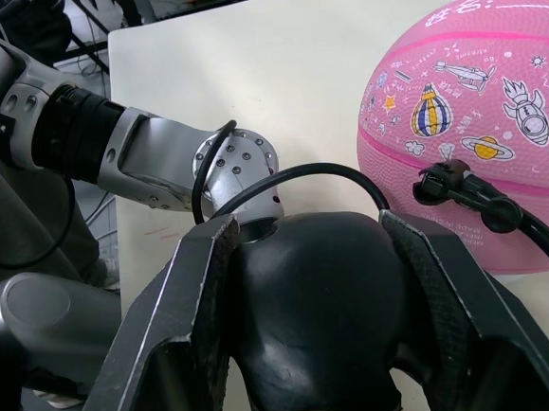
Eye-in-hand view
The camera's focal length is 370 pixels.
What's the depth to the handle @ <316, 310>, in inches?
Roughly 2.7 in.
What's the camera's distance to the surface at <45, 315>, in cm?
36.1 cm, roughly.
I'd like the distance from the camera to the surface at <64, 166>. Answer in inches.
Close to 9.4 in.
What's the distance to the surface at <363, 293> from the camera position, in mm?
Approximately 70 mm.
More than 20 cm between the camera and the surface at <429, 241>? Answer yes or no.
no
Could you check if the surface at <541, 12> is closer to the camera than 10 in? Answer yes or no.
yes
